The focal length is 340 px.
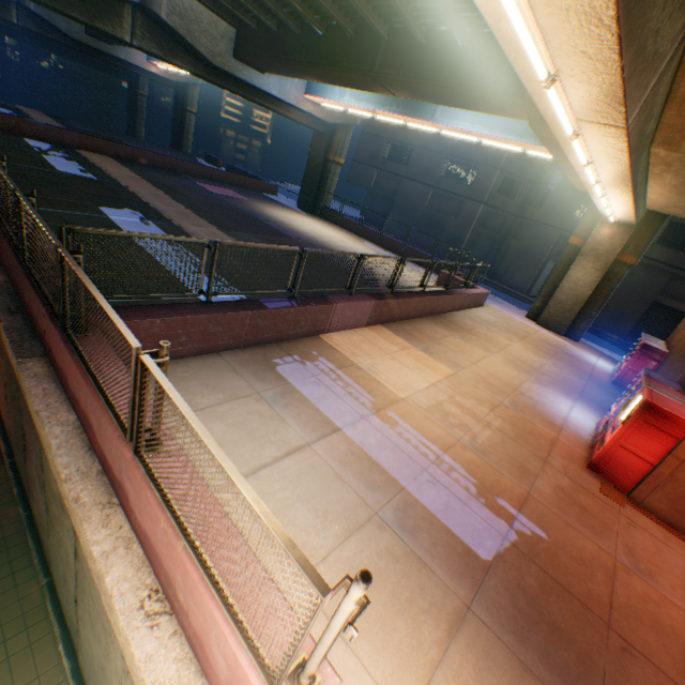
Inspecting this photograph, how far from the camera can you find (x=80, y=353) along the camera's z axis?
4.41 metres

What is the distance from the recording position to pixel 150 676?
2803 millimetres

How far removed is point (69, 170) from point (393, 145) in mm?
30117

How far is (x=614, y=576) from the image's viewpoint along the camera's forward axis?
17.6ft

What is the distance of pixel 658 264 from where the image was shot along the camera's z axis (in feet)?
80.1

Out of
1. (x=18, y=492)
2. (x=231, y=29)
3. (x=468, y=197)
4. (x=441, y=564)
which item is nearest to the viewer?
(x=441, y=564)

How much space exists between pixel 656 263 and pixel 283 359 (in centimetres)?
2967

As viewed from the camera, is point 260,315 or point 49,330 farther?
point 260,315

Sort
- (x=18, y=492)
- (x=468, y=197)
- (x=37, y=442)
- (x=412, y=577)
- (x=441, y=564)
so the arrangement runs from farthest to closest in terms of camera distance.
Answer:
(x=468, y=197) > (x=18, y=492) > (x=37, y=442) > (x=441, y=564) > (x=412, y=577)

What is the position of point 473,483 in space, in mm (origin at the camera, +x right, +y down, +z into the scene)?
(2378, 2552, 6211)

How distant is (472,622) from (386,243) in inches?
980

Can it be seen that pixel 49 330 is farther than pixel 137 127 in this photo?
No

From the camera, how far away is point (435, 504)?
18.0ft

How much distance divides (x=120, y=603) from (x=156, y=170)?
2846 cm

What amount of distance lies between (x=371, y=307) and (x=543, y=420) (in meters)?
5.76

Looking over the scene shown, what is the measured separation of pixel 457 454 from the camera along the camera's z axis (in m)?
6.80

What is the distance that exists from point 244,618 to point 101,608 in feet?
12.4

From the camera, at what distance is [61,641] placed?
7.25 metres

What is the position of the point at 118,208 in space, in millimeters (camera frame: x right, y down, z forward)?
(-9094, -5448, 13891)

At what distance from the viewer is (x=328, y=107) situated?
80.1ft

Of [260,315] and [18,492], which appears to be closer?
[260,315]

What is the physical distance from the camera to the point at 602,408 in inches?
454

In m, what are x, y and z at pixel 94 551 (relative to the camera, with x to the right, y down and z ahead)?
(-2.49, 2.10, 3.44)
